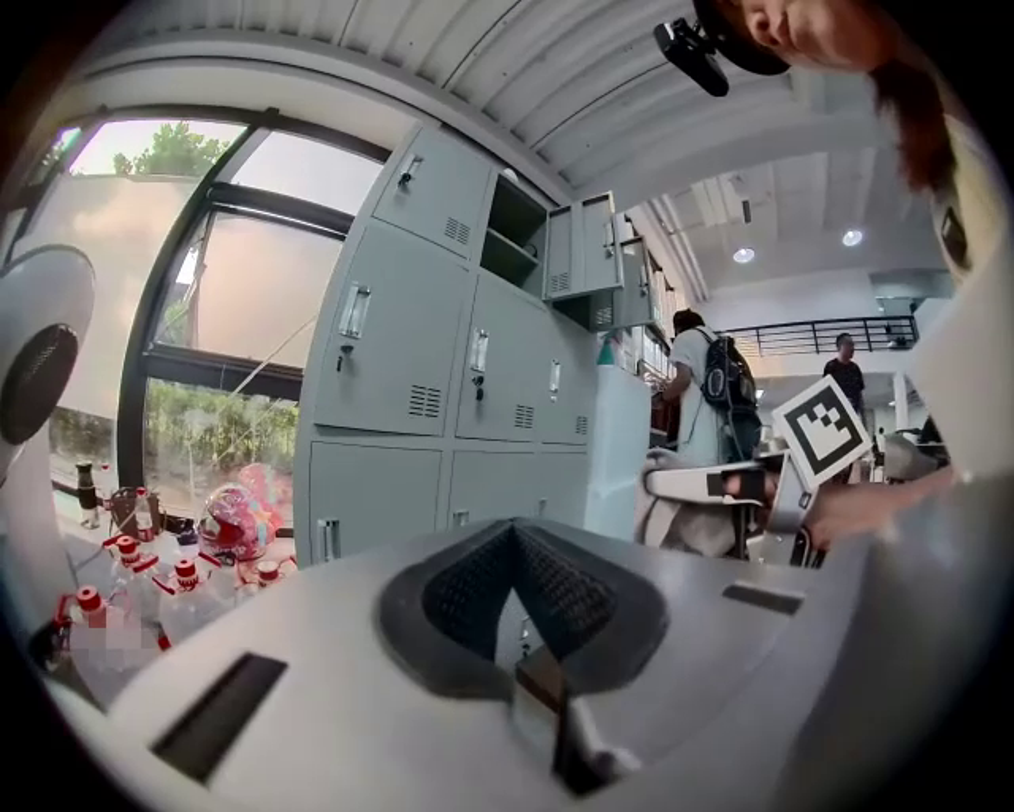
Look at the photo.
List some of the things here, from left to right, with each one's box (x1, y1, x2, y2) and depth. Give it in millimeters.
- gray metal locker: [309, 442, 440, 563]; 400 mm
- gray metal locker: [314, 227, 474, 436]; 437 mm
- gray metal locker: [448, 450, 537, 527]; 584 mm
- gray metal locker: [456, 273, 550, 441]; 631 mm
- gray metal locker: [536, 454, 588, 527]; 776 mm
- gray metal locker: [539, 314, 597, 446]; 798 mm
- gray metal locker: [542, 193, 624, 301]; 686 mm
- gray metal locker: [591, 238, 661, 331]; 824 mm

